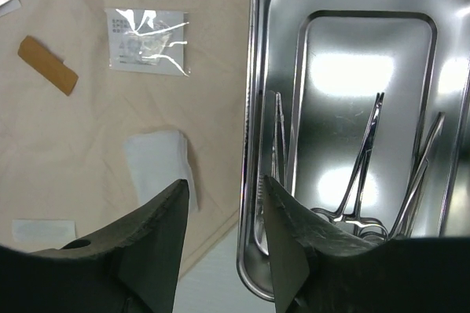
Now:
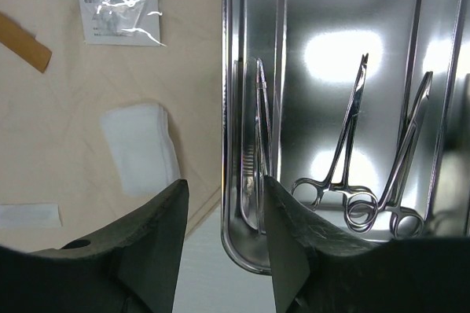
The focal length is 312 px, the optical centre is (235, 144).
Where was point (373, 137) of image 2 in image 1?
[386, 170]
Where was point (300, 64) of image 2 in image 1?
[317, 99]
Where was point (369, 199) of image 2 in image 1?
[380, 231]
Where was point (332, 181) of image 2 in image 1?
[345, 212]
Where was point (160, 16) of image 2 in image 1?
[185, 46]
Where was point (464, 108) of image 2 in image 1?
out of view
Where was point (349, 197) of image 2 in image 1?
[360, 228]
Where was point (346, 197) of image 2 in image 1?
[357, 227]
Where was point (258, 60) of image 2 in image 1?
[277, 94]
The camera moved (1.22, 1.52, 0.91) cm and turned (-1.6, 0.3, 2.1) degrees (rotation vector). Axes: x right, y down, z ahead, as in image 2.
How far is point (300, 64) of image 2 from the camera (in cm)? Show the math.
In image 1: (317, 99)
Lens distortion: small
Without the rotation = (317, 99) rotated by (1.6, -0.3, -2.1) degrees = (314, 87)
Disparity in y = 87 - 64 = 23 px
Pixels from centre = 87 - 144 = -57 px
Depth = (focal length · move down - pixels from centre · move ahead) / disparity = (312 · 1.52 - (-57) · 0.91) / 23 = (474.24 - (-51.87)) / 23 = 526.11 / 23 = 22.9 cm
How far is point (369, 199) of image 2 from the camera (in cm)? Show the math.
In image 1: (380, 231)
Lens distortion: small
Without the rotation = (380, 231) rotated by (1.6, -0.3, -2.1) degrees = (380, 216)
Disparity in y = 216 - 199 = 17 px
Pixels from centre = 216 - 144 = 72 px
Depth = (focal length · move down - pixels from centre · move ahead) / disparity = (312 · 1.52 - 72 · 0.91) / 17 = (474.24 - 65.52) / 17 = 408.72 / 17 = 24.0 cm
